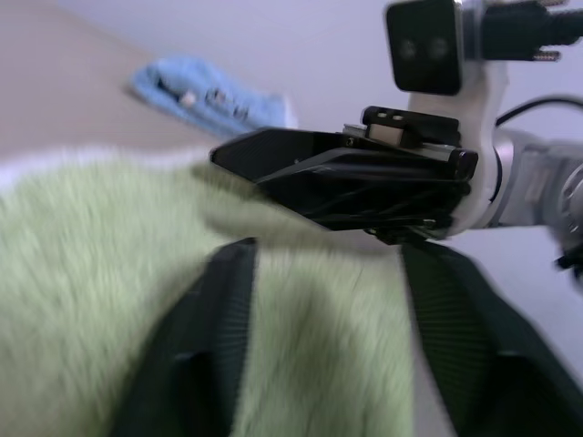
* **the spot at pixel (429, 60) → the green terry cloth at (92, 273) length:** 5.8 inches
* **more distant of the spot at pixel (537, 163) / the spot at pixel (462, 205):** the spot at pixel (537, 163)
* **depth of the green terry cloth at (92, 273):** 3.3 inches
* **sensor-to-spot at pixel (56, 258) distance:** 3.3 inches
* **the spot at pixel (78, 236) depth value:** 3.6 inches
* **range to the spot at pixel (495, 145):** 6.4 inches
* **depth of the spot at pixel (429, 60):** 5.9 inches
